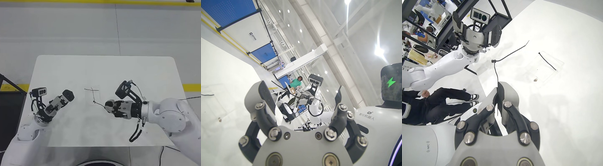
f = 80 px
Assess if the spot at pixel (357, 64) is at a larger distance from the camera than the wall panel at (253, 36).
Yes

Which is the more distant of the spot at pixel (345, 26) and the spot at pixel (320, 41)?
spot at pixel (320, 41)

Estimate depth: the spot at pixel (296, 143). Give it in m.
0.05

What's the distance to the spot at pixel (317, 16) from the camera position? Give it in m.
4.11

For this image, determine the depth of the spot at pixel (380, 40). Give it in m.
2.68

Is the spot at pixel (366, 80) nearer than 3 metres to the camera or not?
No

Between the wall panel at (253, 36) and the spot at pixel (345, 26), how far is it? Give it in m.
4.02

